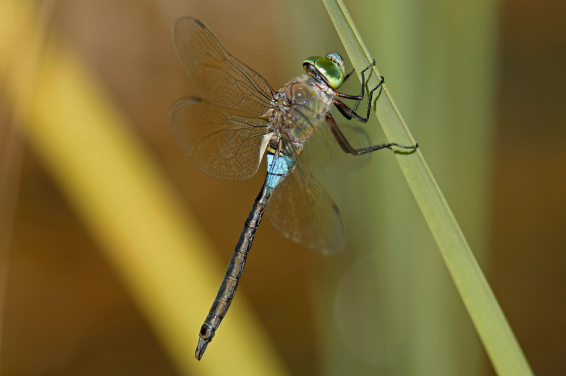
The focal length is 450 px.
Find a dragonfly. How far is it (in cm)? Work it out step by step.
Location: (269, 133)
Opposite edges: (201, 22), (294, 240)
Span in pixels = sqrt((294 - 201)^2 + (240 - 22)^2) = 237 px
Real span: about 4.9 cm
Depth = focal length * real span / span in pixels = 450 * 4.9 / 237 = 9.3 cm
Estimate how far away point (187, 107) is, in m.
0.09
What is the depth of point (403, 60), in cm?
7.7
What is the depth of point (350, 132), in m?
0.09
